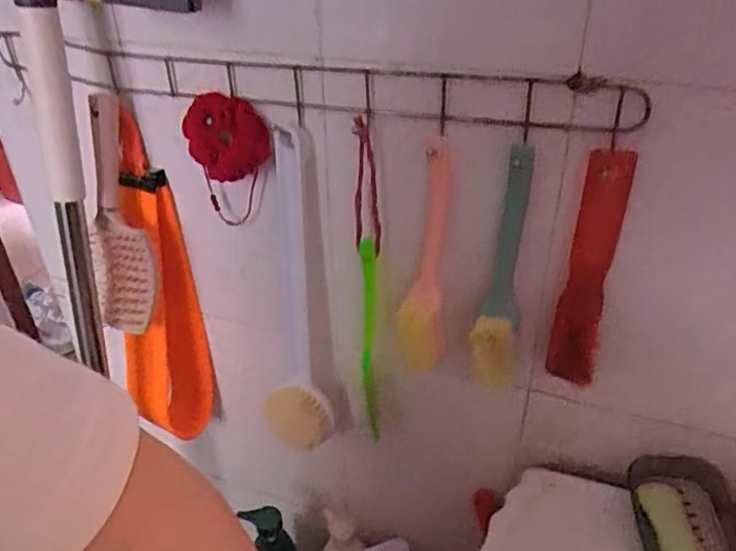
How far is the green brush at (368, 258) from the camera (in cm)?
59.5
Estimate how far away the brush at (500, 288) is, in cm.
51.8
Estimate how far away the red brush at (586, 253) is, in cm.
50.5
